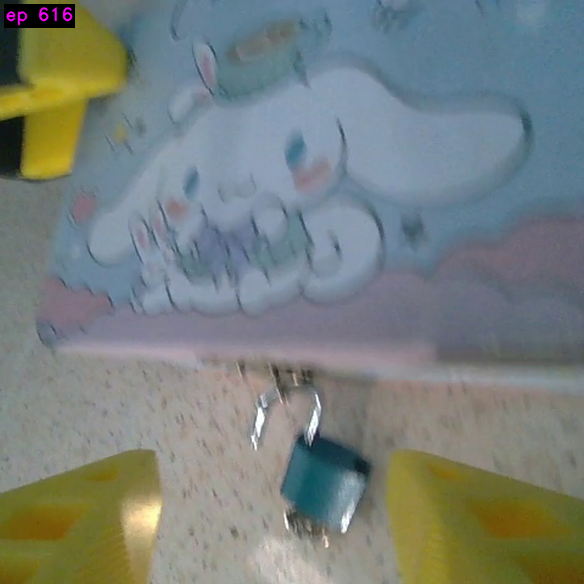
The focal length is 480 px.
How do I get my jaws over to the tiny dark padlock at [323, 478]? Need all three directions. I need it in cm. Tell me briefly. Should be 1.6 centimetres right, 4.3 centimetres down and 3.8 centimetres forward.
